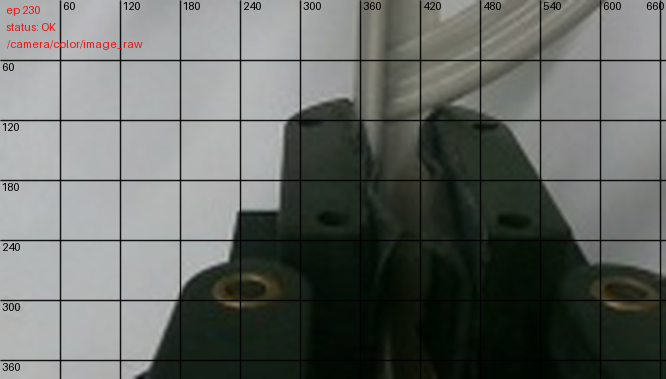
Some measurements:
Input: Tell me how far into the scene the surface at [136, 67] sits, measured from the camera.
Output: 17.5cm
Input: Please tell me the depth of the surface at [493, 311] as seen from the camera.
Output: 8.1cm
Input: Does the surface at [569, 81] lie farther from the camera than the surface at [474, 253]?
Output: Yep
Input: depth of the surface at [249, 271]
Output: 7.8cm
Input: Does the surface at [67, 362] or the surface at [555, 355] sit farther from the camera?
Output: The surface at [67, 362]
